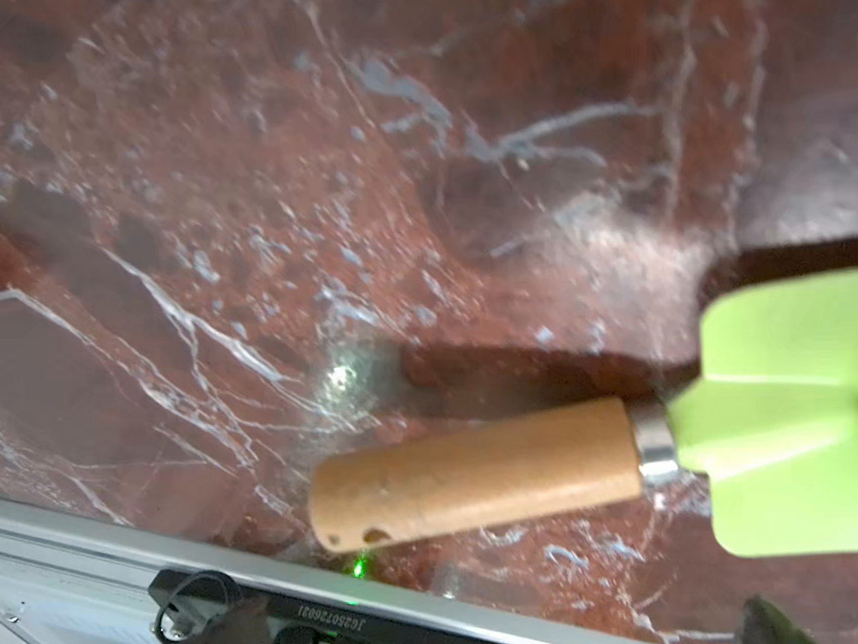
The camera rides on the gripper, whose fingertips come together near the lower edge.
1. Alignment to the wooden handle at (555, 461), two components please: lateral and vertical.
0.012 m right, then 0.013 m up
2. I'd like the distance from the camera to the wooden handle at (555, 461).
around 0.116 m
